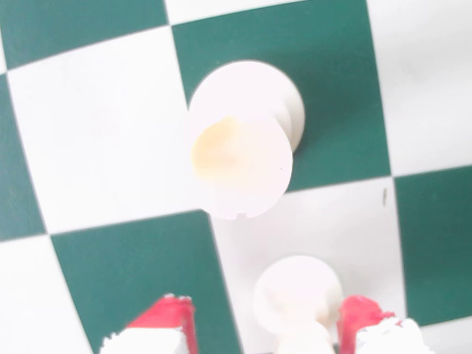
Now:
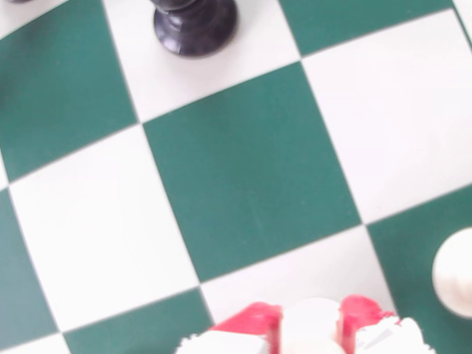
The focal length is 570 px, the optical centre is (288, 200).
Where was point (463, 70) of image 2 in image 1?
out of view
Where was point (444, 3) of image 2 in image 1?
out of view
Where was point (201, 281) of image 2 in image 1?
out of view
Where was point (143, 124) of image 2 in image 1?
out of view
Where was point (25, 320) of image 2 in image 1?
[122, 9]
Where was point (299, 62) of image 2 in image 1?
out of view
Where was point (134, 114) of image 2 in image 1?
out of view
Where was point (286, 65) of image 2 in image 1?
out of view
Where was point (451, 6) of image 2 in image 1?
out of view
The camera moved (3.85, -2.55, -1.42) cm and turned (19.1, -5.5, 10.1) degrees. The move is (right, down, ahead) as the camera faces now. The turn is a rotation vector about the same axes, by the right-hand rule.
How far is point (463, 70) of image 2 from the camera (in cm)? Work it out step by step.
Match in image 1: out of view, so can't triangulate
Depth: about 11.4 cm
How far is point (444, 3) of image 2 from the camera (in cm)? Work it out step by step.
Match in image 1: out of view, so can't triangulate
Depth: about 11.4 cm
